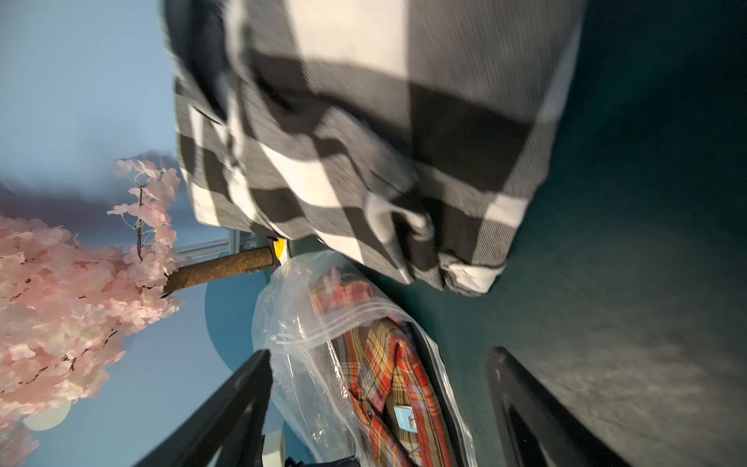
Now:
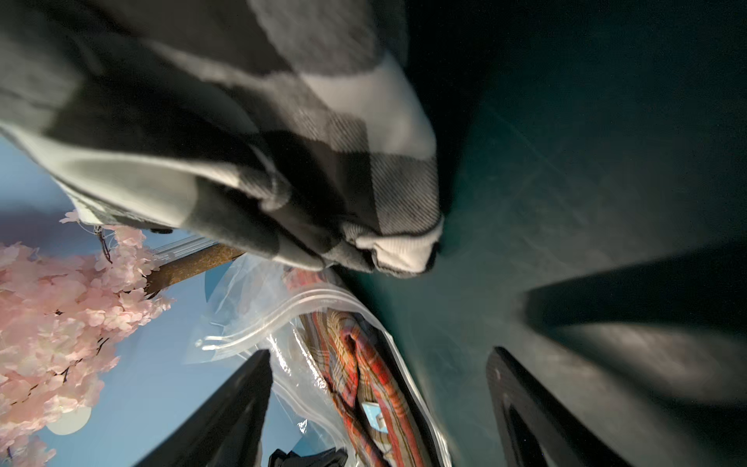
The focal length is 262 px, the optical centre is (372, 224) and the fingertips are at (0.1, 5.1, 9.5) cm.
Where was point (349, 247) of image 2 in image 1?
[438, 270]
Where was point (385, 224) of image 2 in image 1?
[476, 258]
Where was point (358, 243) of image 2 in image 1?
[450, 267]
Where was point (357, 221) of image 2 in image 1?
[453, 254]
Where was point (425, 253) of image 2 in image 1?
[491, 281]
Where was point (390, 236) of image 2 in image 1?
[476, 265]
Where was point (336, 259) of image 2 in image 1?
[428, 277]
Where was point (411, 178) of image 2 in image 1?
[502, 235]
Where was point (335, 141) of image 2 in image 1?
[469, 210]
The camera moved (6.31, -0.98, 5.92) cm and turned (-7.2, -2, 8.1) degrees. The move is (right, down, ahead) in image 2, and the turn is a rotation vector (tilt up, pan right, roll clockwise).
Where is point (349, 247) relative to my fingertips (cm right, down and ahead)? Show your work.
Same point in image 1: (438, 270)
Lens distortion: small
Corrected for the turn = (438, 270) rotated by (7.2, 2, -8.1) degrees = (450, 227)
Disparity in x = 450 - 349 = 101 px
Pixels from centre = 450 - 372 = 78 px
Depth = (focal length * move right - pixels from centre * move ahead) / disparity = (262 * 6.31 - 78 * 5.92) / 101 = (1653.22 - 461.76) / 101 = 1191.46 / 101 = 11.8 cm
Right of the camera = (x - centre x) * depth / focal length = (349 - 372) * 11.8 / 262 = -1.0 cm
Down from the camera = (y - centre y) * depth / focal length = (247 - 224) * 11.8 / 262 = 1.0 cm
Offset = (right, down, depth) - fingertips = (-1.0, 1.0, 11.8) - (0.1, 5.1, 9.5) = (-1.1, -4.1, 2.3) cm
Between the fingers? no
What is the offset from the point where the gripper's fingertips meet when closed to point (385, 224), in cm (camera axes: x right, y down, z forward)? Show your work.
Same point in image 1: (476, 258)
Lens distortion: small
Corrected for the turn = (476, 258) rotated by (7.2, 2, -8.1) degrees = (488, 209)
Disparity in x = 488 - 385 = 103 px
Pixels from centre = 488 - 372 = 116 px
Depth = (focal length * move right - pixels from centre * move ahead) / disparity = (262 * 6.31 - 116 * 5.92) / 103 = (1653.22 - 686.72) / 103 = 966.5 / 103 = 9.4 cm
Right of the camera = (x - centre x) * depth / focal length = (385 - 372) * 9.4 / 262 = 0.5 cm
Down from the camera = (y - centre y) * depth / focal length = (224 - 224) * 9.4 / 262 = 0.0 cm
Offset = (right, down, depth) - fingertips = (0.5, 0.0, 9.4) - (0.1, 5.1, 9.5) = (0.4, -5.1, -0.1) cm
Between the fingers? no
